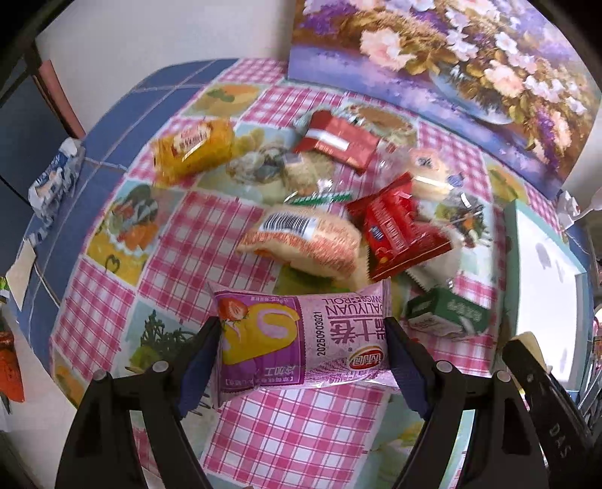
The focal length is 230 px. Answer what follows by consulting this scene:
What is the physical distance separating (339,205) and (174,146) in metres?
0.181

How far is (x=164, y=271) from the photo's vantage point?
19.2 cm

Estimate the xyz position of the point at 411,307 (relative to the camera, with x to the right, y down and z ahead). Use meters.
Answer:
(0.094, 0.042, 0.175)

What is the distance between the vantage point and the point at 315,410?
153 mm

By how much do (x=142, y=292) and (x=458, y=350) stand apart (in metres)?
0.308

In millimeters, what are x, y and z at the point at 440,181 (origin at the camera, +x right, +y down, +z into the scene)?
(136, -74, 184)

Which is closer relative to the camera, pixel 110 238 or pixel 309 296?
pixel 309 296

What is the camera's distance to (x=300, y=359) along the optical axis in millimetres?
85

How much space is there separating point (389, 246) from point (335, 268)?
0.049 meters

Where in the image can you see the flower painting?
(451, 64)

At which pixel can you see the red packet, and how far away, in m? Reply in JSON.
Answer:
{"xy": [395, 229], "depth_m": 0.168}

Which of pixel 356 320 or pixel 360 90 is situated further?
pixel 360 90

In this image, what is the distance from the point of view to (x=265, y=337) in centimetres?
8.6

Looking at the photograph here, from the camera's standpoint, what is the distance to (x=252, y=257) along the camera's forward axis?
19.8 centimetres

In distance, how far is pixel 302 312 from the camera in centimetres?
9.4

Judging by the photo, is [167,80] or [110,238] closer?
[110,238]

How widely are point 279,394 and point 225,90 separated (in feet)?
1.424

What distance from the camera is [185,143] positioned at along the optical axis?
0.192 metres

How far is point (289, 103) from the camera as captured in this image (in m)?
0.282
